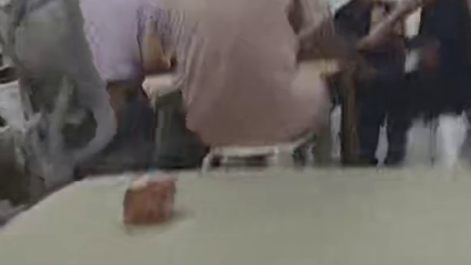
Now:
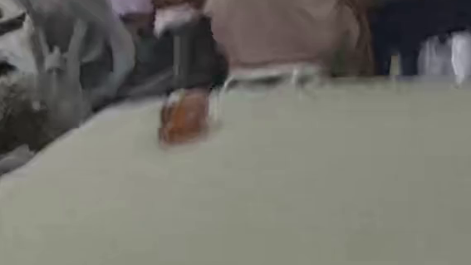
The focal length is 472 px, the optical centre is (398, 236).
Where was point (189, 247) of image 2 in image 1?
out of view
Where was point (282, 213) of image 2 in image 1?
out of view
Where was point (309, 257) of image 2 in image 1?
out of view
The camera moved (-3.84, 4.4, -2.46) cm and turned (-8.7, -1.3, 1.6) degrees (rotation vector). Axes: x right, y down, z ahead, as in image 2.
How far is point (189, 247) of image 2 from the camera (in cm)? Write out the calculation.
Match in image 1: out of view, so can't triangulate
Depth ≈ 47.4 cm
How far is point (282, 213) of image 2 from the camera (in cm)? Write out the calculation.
Match in image 1: out of view, so can't triangulate
Depth ≈ 52.6 cm
